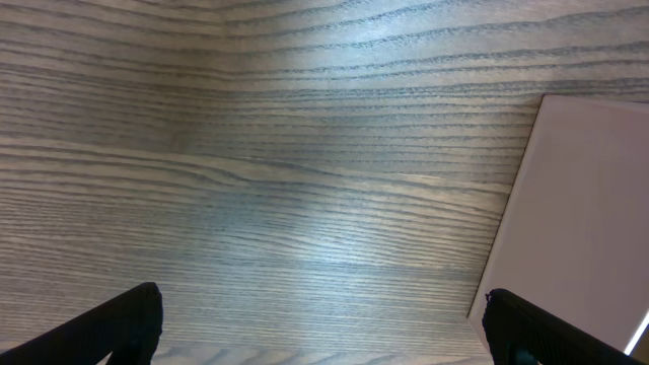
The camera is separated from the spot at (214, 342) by 25.9 centimetres.
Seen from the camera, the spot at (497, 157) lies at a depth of 21.6 centimetres.
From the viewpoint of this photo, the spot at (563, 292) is 17.7 centimetres away.
